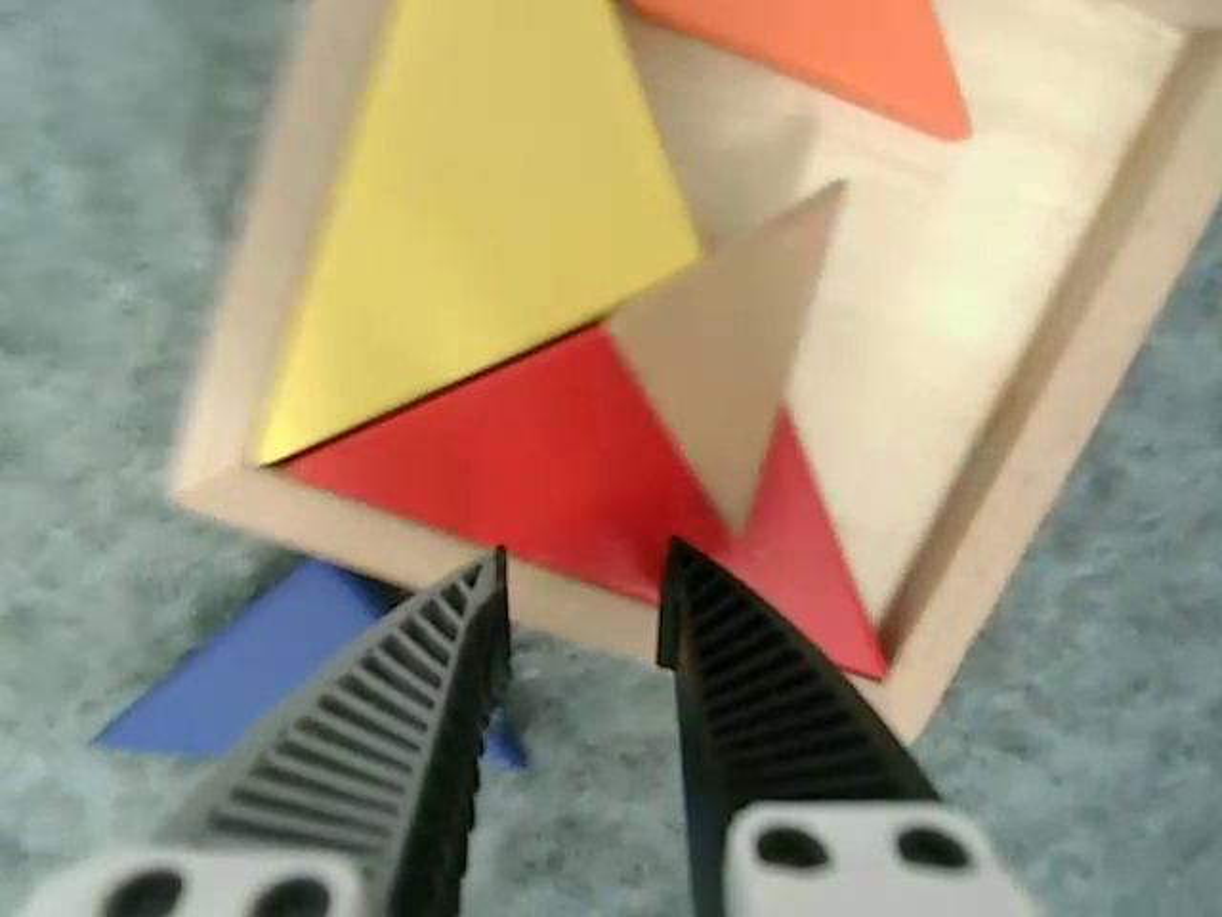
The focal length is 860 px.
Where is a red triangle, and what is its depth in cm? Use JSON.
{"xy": [556, 461], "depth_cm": 11.6}
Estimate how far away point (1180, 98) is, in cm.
10.3
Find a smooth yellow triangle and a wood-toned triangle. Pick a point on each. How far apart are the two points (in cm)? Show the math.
Smooth yellow triangle: pixel (499, 213), depth: about 10.6 cm
Wood-toned triangle: pixel (736, 344), depth: about 10.9 cm
Difference in the image plane: about 3.4 cm
Depth difference = 10.9 - 10.6 = 0.3 cm
Straight-line distance = sqrt(difference in the image plane^2 + depth difference^2) = sqrt(3.4^2 + 0.3^2) = 3.4 cm
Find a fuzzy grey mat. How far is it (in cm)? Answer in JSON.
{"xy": [115, 230], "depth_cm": 11.3}
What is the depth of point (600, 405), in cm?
11.3
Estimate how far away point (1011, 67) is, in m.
0.108
